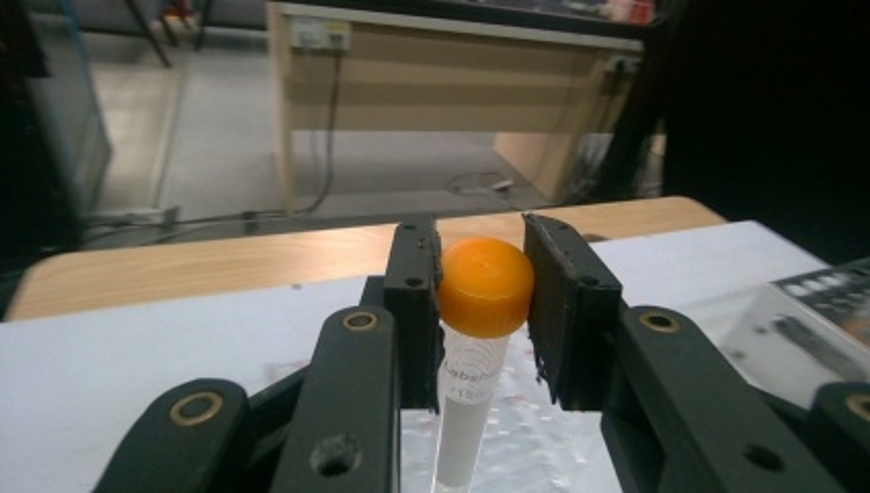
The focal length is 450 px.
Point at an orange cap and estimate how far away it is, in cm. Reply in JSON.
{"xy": [487, 284], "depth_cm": 9.6}
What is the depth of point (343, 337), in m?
0.07
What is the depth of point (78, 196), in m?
1.24
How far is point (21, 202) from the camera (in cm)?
106.2
